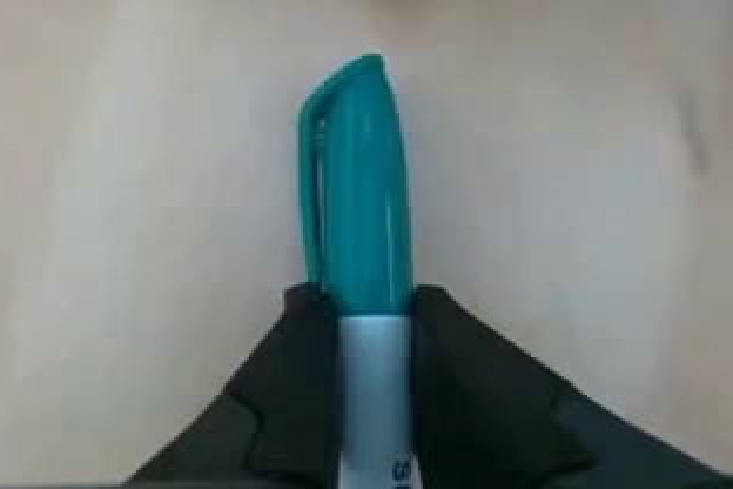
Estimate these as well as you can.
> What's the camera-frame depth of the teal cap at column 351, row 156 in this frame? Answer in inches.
Estimated at 4.0 inches.
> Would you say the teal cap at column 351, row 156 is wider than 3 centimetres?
no
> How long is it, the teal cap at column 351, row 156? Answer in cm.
3.3 centimetres end to end.
